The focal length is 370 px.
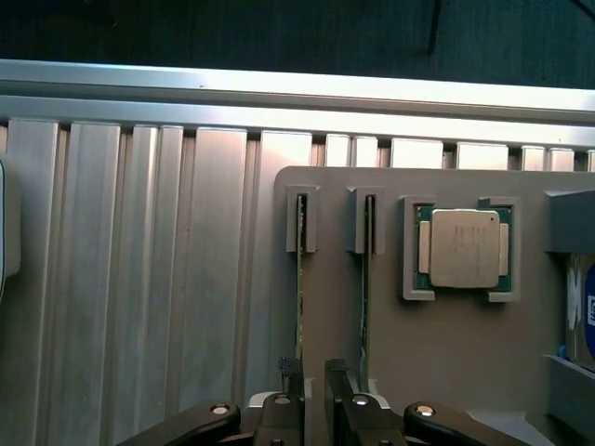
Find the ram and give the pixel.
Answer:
(302, 280)

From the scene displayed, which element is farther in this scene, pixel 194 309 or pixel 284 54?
pixel 284 54

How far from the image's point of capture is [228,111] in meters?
0.23

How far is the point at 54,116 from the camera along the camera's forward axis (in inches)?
8.93

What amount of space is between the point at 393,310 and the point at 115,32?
123.9cm

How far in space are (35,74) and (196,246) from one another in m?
0.15

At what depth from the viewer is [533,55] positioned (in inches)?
43.06

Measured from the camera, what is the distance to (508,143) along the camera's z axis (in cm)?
22.3

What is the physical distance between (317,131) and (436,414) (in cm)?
17.4

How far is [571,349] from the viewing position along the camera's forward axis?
0.20 metres

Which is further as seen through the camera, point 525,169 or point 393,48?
point 393,48

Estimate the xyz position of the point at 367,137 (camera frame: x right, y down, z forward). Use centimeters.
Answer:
(4.4, -5.5, 22.5)

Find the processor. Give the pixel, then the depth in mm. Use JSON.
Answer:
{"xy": [463, 247], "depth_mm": 199}

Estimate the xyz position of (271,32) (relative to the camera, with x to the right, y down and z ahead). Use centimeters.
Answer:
(-7.4, -58.6, 109.0)

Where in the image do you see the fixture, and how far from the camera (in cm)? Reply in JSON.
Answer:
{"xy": [445, 343], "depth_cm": 21.1}

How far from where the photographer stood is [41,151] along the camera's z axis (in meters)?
0.23

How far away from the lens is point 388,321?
21.2 centimetres

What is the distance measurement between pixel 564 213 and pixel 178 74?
0.24 metres

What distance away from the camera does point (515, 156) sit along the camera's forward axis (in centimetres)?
22.5

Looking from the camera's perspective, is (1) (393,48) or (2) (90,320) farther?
(1) (393,48)
